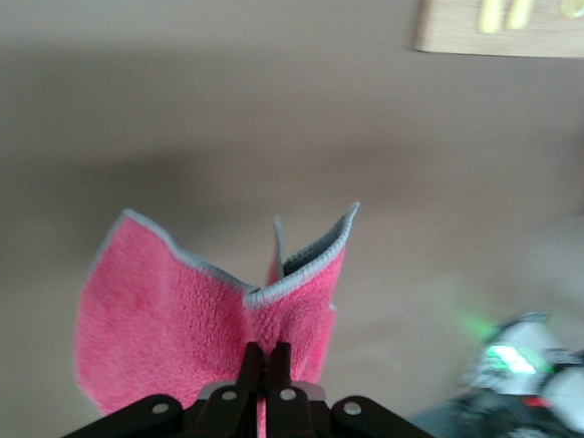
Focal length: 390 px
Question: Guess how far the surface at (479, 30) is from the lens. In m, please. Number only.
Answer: 0.480

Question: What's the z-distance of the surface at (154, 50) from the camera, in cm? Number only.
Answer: 38.4

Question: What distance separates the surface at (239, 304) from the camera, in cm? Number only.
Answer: 16.8

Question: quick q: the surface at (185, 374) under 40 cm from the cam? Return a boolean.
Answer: True

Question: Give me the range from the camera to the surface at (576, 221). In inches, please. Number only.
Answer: 32.2

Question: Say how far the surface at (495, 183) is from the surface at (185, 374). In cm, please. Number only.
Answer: 62.5

